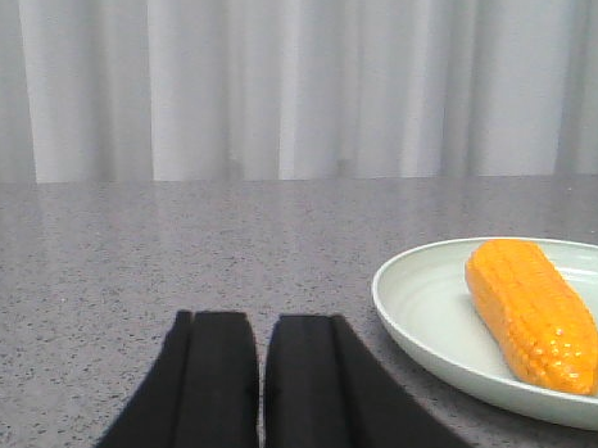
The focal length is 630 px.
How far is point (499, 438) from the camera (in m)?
0.270
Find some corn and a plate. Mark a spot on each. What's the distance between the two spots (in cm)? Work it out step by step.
Corn: at (538, 318), depth: about 30.8 cm
Plate: at (421, 293), depth: about 39.3 cm
Offset across the image: about 3.5 cm
Depth offset = 39.3 - 30.8 = 8.5 cm
Distance = sqrt(offset across the image^2 + depth offset^2) = sqrt(3.5^2 + 8.5^2) = 9.2 cm
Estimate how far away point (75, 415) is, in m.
0.291
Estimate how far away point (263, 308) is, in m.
0.398
